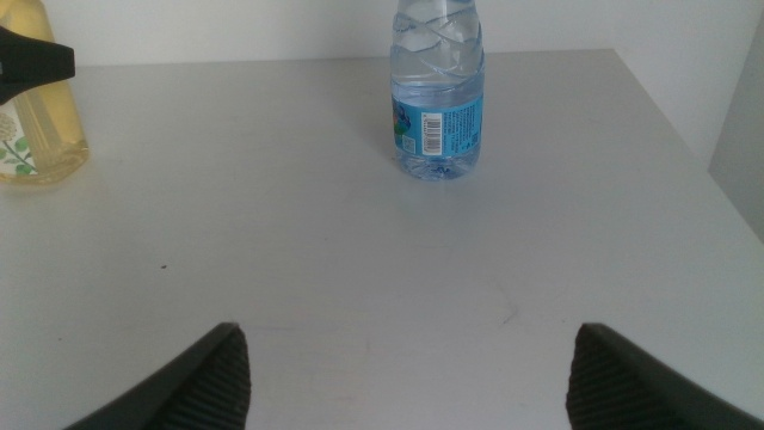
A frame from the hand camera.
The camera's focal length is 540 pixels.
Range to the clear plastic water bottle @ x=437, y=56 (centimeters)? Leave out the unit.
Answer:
35.6
